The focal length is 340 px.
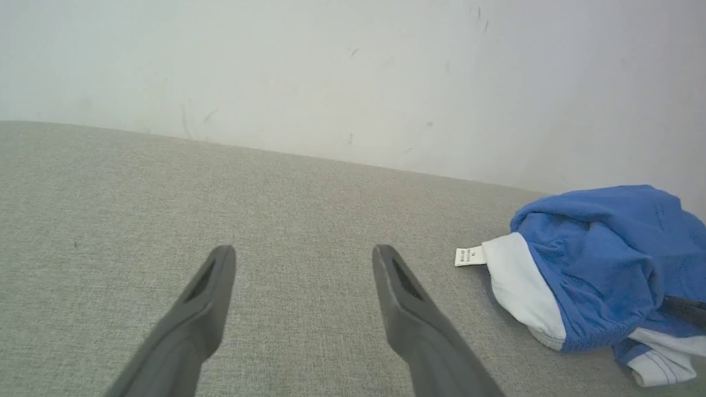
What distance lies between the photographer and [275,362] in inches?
7.09

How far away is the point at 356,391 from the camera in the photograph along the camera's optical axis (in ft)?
0.60

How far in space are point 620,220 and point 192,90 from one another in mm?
514

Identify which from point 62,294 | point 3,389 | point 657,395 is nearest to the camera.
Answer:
point 3,389

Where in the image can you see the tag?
(470, 256)

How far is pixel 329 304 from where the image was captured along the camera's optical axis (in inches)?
8.69

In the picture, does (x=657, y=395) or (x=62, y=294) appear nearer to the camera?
(x=62, y=294)

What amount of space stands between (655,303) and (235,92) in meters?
0.51

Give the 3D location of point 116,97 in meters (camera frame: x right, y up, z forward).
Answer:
(-0.350, 0.151, 0.472)

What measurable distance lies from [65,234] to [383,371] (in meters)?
0.23

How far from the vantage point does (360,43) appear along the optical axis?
1.634 ft

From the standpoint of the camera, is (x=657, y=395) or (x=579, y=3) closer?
(x=657, y=395)

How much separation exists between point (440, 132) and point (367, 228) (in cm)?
35.1

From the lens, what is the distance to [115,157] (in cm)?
32.1

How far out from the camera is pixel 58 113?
0.47m

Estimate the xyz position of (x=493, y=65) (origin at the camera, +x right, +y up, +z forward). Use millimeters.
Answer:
(214, 205, 553)

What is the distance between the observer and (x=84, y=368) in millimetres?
151

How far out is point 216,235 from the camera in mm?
248
